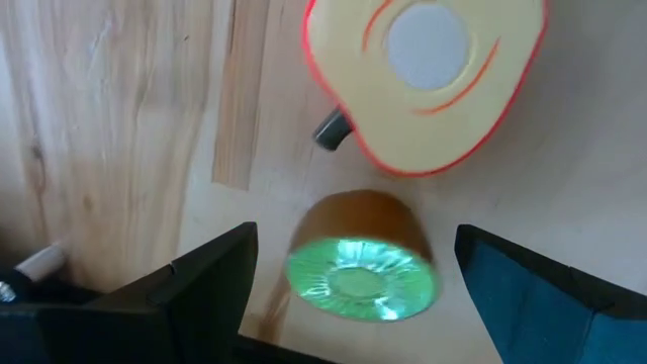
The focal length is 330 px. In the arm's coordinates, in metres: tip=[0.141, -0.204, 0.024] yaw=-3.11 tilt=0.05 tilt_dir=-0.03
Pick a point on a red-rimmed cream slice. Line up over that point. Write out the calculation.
Red-rimmed cream slice: at (419, 62)
Going straight down, the gripper lands at: (355, 241)
Offset right in the image ~ 0.015 m
Offset up in the image ~ 0.057 m
Image right, in the arm's axes = (cos(yaw), sin(yaw)) = (cos(-3.11), sin(-3.11)) = (-1.000, -0.032)
Image up, in the arm's axes = (-sin(yaw), cos(yaw)) = (0.032, -1.000)
Move = offset right * image right + offset up * image up = 0.015 * (-1.000, -0.032) + 0.057 * (0.032, -1.000) = (-0.013, -0.057) m
Target = tip + move = (0.141, -0.204) + (-0.013, -0.057) = (0.128, -0.261) m
Length of the move = sqrt((-0.013)**2 + (-0.057)**2) = 0.058 m
Lined up before moving (within 0.02 m)? 0.058 >= 0.02, so no
